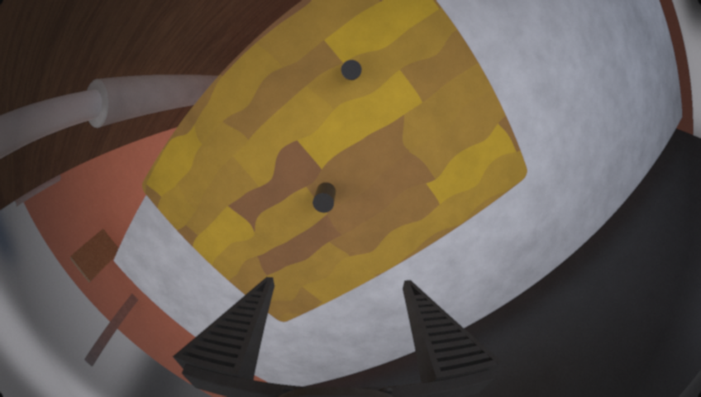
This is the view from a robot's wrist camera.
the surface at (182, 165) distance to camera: 0.323 m
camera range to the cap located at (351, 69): 0.257 m
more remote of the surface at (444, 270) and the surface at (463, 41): The surface at (444, 270)
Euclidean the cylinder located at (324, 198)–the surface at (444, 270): 0.255 m
